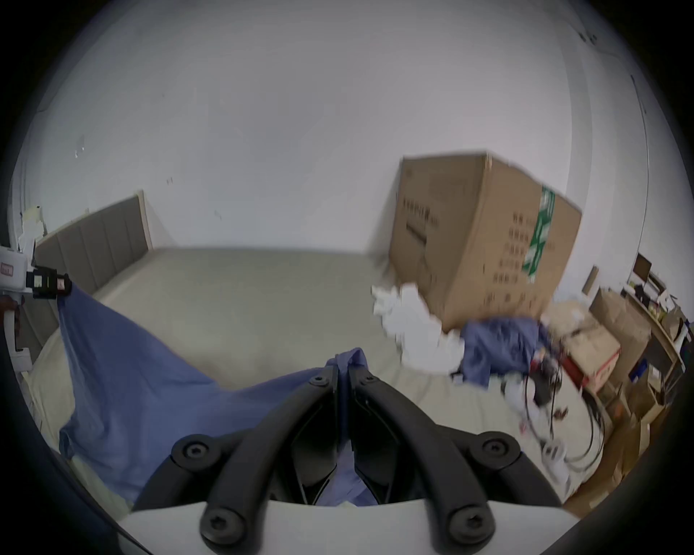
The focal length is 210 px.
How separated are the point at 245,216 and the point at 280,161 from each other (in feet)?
1.120

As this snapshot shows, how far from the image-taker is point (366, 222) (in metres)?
1.009

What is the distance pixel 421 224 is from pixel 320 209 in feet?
1.651

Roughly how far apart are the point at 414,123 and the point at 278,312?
1005 mm

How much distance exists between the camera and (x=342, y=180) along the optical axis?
0.904 meters

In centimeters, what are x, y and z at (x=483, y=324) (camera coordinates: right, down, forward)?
(39.2, 13.3, 49.8)

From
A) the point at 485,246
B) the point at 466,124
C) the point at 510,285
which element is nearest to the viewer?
the point at 485,246

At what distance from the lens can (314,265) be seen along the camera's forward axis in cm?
89.4

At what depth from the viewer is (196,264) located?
0.788 metres

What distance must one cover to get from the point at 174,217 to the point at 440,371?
1.498m

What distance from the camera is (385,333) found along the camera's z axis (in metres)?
0.567

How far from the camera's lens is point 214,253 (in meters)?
0.906

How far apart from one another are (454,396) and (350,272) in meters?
0.612

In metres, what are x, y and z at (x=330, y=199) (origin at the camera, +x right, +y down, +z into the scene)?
(-0.079, -0.379, 0.947)

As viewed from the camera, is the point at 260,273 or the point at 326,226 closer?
the point at 260,273

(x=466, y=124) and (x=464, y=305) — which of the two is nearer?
(x=464, y=305)

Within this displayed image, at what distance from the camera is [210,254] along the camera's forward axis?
89.2cm

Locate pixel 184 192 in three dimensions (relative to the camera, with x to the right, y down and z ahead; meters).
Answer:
(-0.926, -0.484, 0.859)

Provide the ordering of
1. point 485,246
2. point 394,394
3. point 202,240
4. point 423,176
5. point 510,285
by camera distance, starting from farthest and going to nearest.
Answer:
point 202,240 → point 423,176 → point 510,285 → point 485,246 → point 394,394

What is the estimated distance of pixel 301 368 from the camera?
1.436 ft

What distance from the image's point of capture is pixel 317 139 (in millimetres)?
801

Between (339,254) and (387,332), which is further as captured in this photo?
(339,254)

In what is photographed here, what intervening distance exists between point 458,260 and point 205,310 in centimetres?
75.3
